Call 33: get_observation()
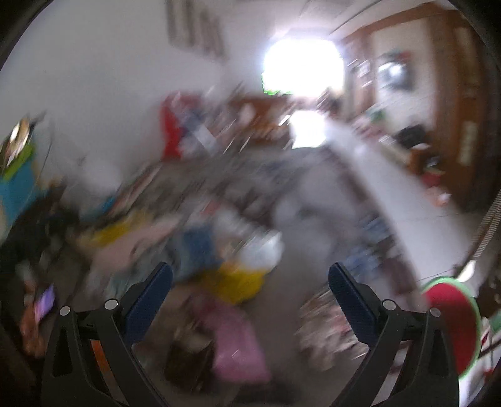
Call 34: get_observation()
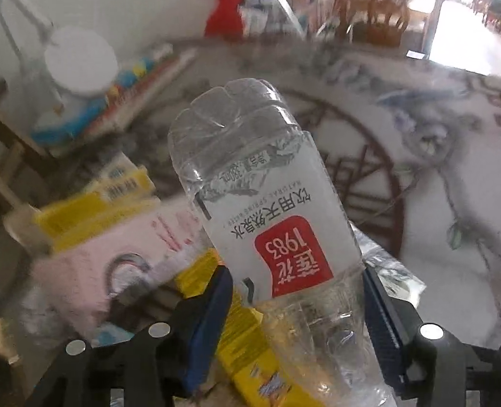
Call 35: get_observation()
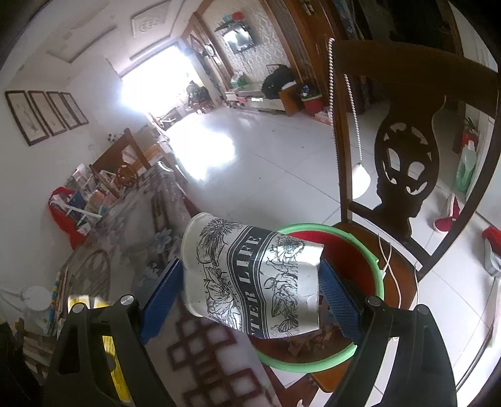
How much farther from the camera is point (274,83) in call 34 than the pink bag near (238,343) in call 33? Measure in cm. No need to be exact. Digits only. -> 27
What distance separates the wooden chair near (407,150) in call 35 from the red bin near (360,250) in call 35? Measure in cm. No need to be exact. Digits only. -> 24
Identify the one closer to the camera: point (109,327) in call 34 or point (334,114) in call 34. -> point (109,327) in call 34
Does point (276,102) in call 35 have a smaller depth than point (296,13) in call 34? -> no
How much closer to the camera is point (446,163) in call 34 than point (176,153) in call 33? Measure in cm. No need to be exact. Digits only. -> 80
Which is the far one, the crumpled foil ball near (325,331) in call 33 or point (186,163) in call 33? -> point (186,163) in call 33
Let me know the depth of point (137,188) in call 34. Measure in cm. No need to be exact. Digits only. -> 24
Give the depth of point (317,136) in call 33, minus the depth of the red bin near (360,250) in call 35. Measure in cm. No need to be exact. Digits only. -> 287
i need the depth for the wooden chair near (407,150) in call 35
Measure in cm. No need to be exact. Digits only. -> 28
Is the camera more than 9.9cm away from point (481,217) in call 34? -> yes
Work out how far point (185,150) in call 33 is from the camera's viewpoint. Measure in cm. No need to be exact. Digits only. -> 113
